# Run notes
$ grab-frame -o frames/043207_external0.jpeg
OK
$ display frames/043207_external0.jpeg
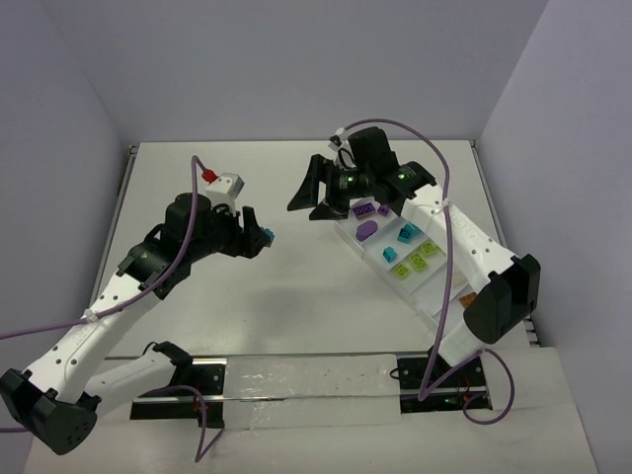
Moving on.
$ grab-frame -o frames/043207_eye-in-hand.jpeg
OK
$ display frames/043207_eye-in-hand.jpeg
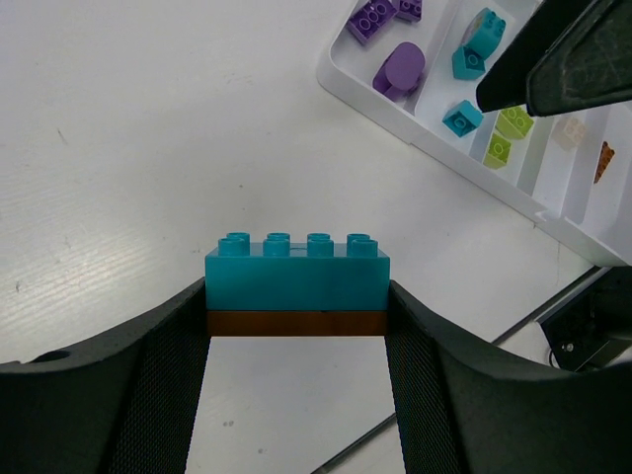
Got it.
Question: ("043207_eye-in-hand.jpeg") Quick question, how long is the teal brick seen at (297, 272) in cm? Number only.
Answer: 6.4

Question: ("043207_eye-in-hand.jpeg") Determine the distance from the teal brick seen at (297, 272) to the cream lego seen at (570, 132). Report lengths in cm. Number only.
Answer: 53.5

